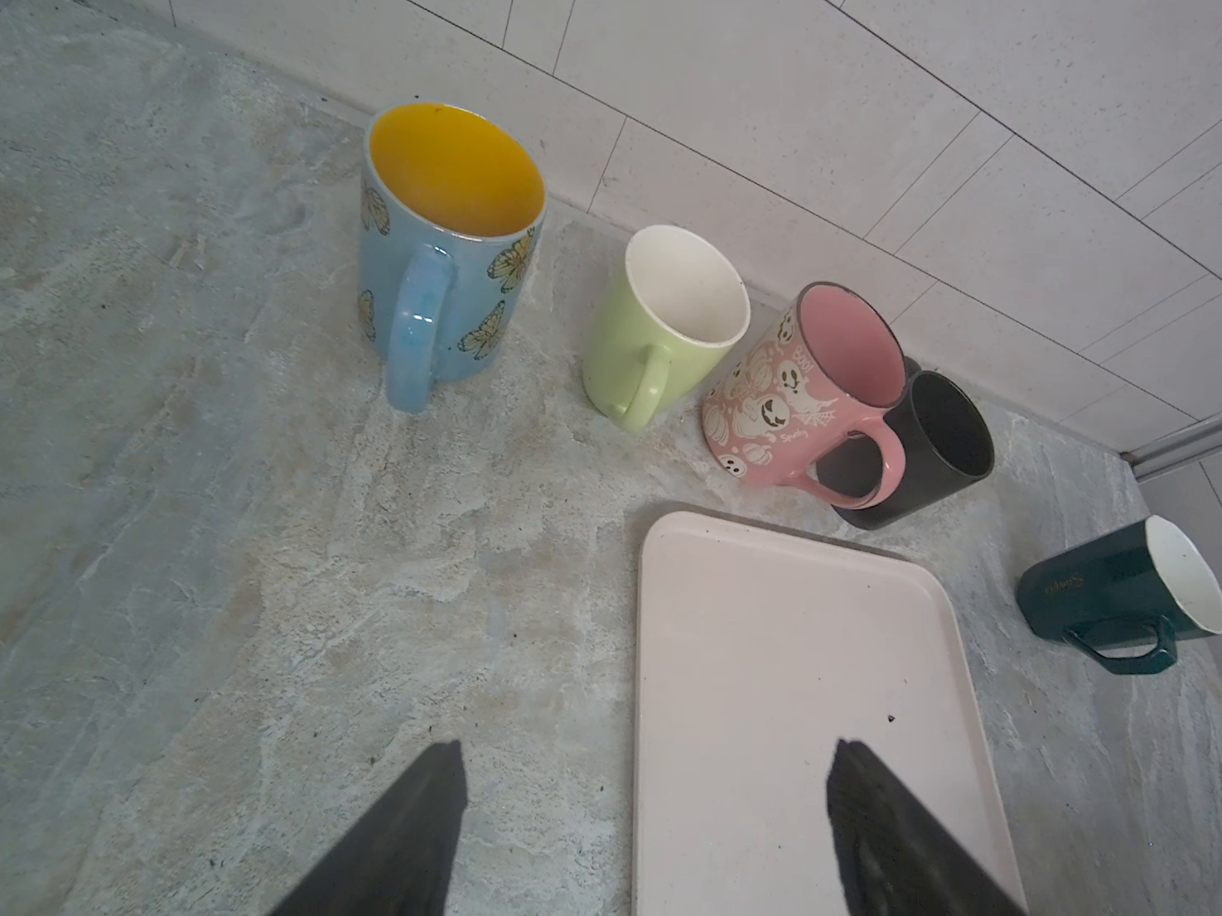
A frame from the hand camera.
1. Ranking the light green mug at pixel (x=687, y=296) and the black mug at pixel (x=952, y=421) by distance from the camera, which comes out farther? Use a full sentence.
Between the black mug at pixel (x=952, y=421) and the light green mug at pixel (x=687, y=296), the one that lies farther from the camera is the black mug.
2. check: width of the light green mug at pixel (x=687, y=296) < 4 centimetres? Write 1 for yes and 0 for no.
0
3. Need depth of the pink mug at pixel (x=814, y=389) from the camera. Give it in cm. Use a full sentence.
Seen from the camera, the pink mug at pixel (x=814, y=389) lies at a depth of 32.6 centimetres.
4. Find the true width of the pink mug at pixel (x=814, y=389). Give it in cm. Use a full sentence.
Measured across, the pink mug at pixel (x=814, y=389) comes to 11.5 centimetres.
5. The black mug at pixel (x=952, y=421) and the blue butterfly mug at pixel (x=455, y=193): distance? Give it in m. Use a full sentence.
distance from the black mug at pixel (x=952, y=421) to the blue butterfly mug at pixel (x=455, y=193) is roughly 0.374 metres
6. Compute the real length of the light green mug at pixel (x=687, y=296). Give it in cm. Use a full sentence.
The longest measurement of the light green mug at pixel (x=687, y=296) is around 11.9 centimetres.
